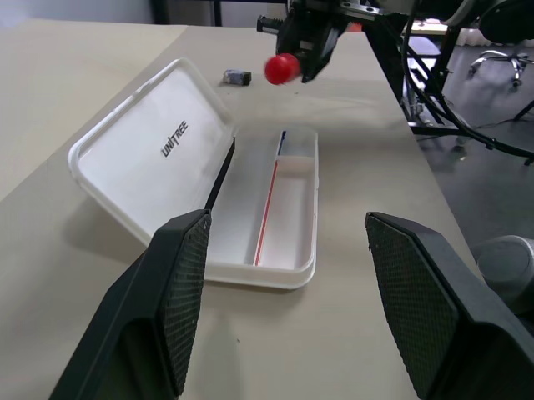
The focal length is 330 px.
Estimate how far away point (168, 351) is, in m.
0.061
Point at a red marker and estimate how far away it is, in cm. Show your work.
Position in the image: (282, 67)
Opposite edges: (277, 55), (286, 81)
Apparent size = sqrt((286 - 277)^2 + (81 - 55)^2) = 28 px
Real size ≈ 1.9 cm
Distance = focal length * real size / apparent size = 330 * 1.9 / 28 = 22.4 cm
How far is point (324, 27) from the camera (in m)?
0.263
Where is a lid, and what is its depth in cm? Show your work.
Position in the image: (148, 162)
Opposite edges: (119, 105), (205, 204)
Apparent size = sqrt((205 - 119)^2 + (204 - 105)^2) = 131 px
Real size ≈ 9.4 cm
Distance = focal length * real size / apparent size = 330 * 9.4 / 131 = 23.7 cm
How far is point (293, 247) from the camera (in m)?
0.229
